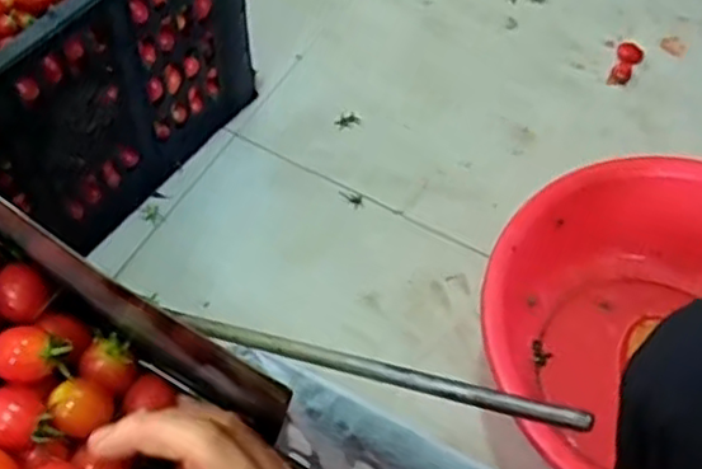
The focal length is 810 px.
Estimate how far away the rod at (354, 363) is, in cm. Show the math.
Edge pixels: (181, 322), (594, 425)
True size: about 17.4 cm
Apparent size = sqrt((594 - 181)^2 + (425 - 322)^2) = 426 px
Distance = focal length * true size / apparent size = 810 * 17.4 / 426 = 33.1 cm
